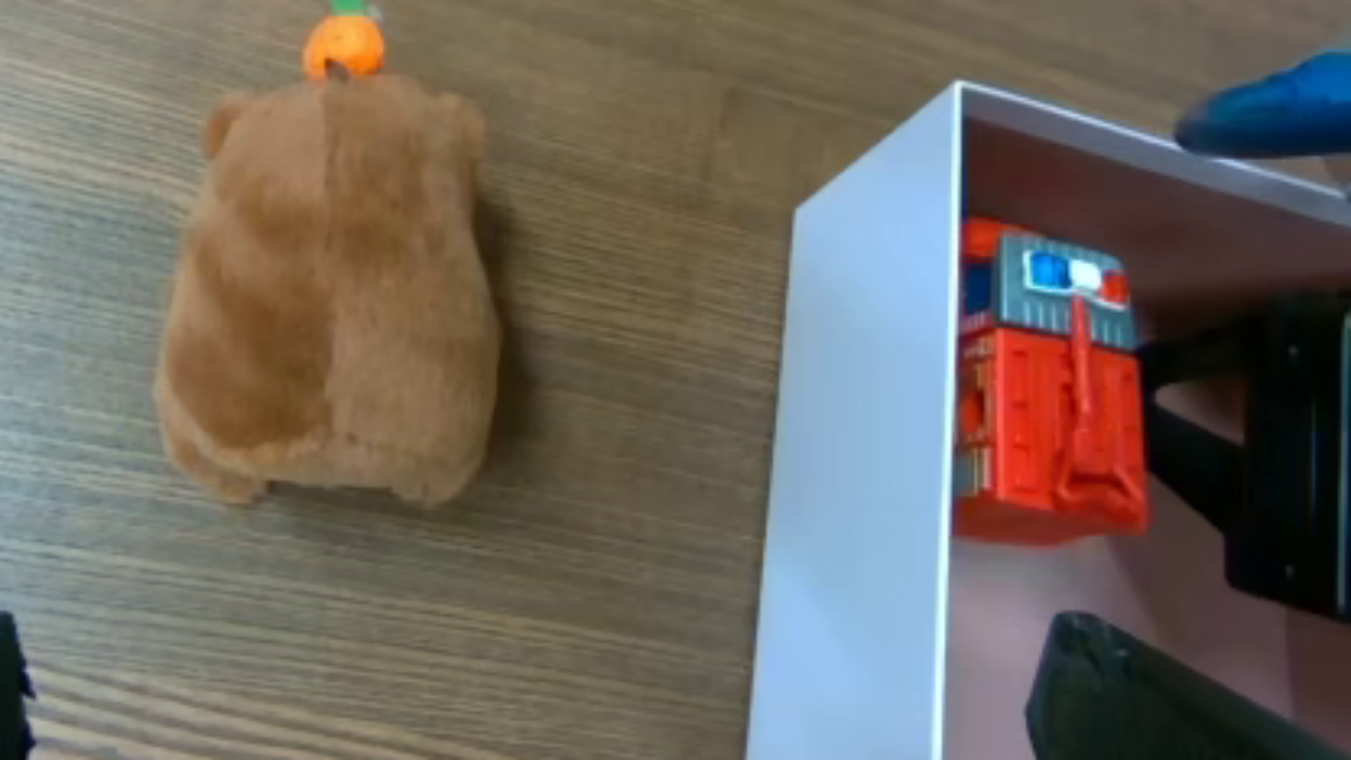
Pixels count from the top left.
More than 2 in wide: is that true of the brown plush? yep
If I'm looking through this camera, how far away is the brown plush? ~8.7 in
